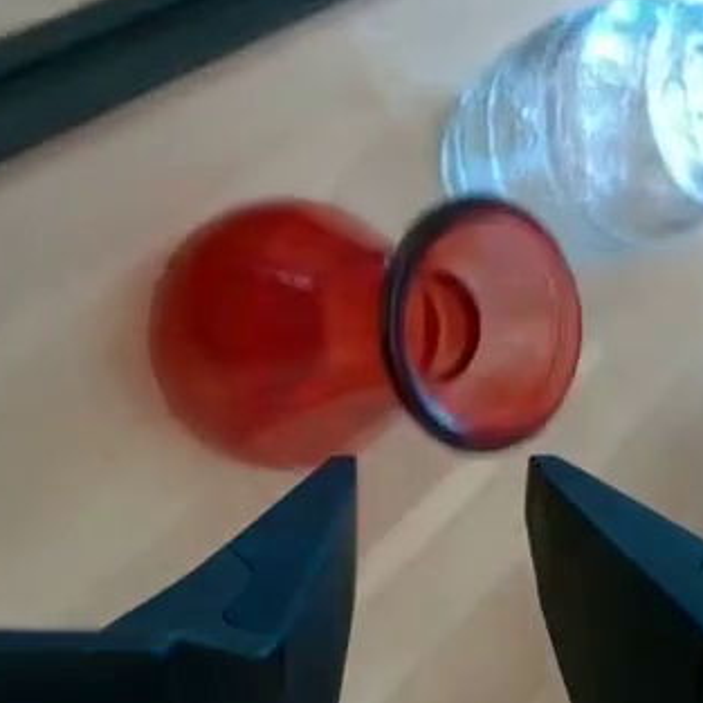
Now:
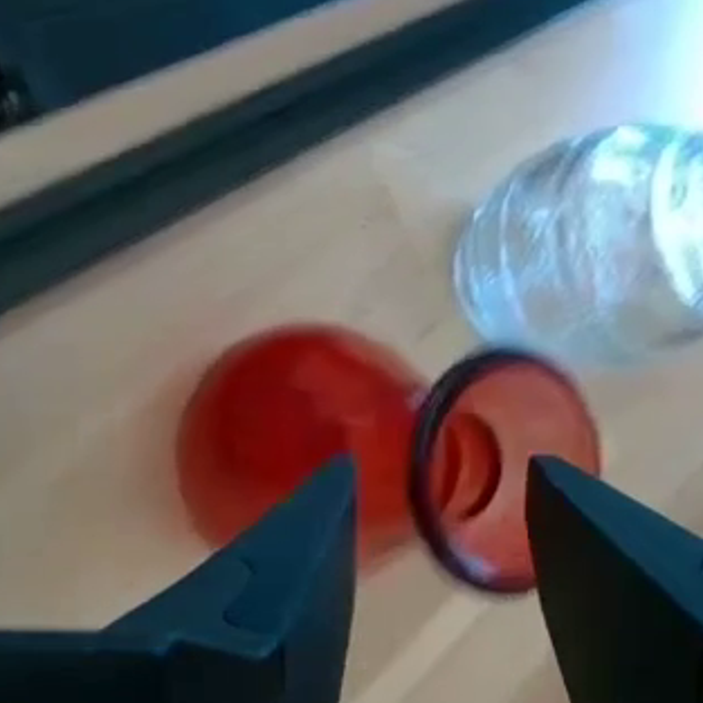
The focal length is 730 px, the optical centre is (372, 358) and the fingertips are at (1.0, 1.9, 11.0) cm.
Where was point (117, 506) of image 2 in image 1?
[91, 388]
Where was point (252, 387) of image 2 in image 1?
[225, 265]
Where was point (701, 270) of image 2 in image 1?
[696, 150]
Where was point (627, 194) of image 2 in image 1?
[621, 71]
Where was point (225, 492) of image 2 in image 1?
[201, 377]
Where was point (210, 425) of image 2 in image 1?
[182, 306]
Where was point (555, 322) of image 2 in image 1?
[544, 209]
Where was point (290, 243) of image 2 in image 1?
[267, 122]
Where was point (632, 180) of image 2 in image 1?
[626, 57]
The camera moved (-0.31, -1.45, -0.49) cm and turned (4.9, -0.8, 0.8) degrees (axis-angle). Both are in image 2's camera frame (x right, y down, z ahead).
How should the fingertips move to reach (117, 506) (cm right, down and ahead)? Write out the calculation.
Same point in image 1: (91, 388)
Lens distortion: small
Corrected for the turn = (91, 388) rotated by (-4.9, 0.8, -0.8) degrees = (101, 454)
Shift in y = 454 - 506 = -52 px
Pixels from centre = 454 - 358 = 96 px
Depth = (focal length * move down - pixels from centre * move ahead) / shift = (730 * (-1.45) - 96 * (-0.49)) / (-52) = (-1058.5 - (-47.04)) / (-52) = -1011.46 / (-52) = 19.5 cm
Right of the camera = (x - centre x) * depth / focal length = (117 - 372) * 19.5 / 730 = -6.8 cm
Down from the camera = (y - centre y) * depth / focal length = (506 - 358) * 19.5 / 730 = 4.0 cm
Offset = (right, down, depth) - fingertips = (-6.8, 4.0, 19.5) - (1.0, 1.9, 11.0) = (-7.8, 2.1, 8.5) cm
Between the fingers? no
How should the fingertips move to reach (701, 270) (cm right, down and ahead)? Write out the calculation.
Same point in image 1: (696, 150)
Lens distortion: small
Corrected for the turn = (696, 150) rotated by (-4.9, 0.8, -0.8) degrees = (699, 211)
Shift in y = 211 - 270 = -59 px
Pixels from centre = 211 - 358 = -147 px
Depth = (focal length * move down - pixels from centre * move ahead) / shift = (730 * (-1.45) - (-147) * (-0.49)) / (-59) = (-1058.5 - 72.03) / (-59) = -1130.53 / (-59) = 19.2 cm
Right of the camera = (x - centre x) * depth / focal length = (701 - 372) * 19.2 / 730 = 8.7 cm
Down from the camera = (y - centre y) * depth / focal length = (270 - 358) * 19.2 / 730 = -2.3 cm
Offset = (right, down, depth) - fingertips = (8.7, -2.3, 19.2) - (1.0, 1.9, 11.0) = (7.7, -4.2, 8.2) cm
Between the fingers? no
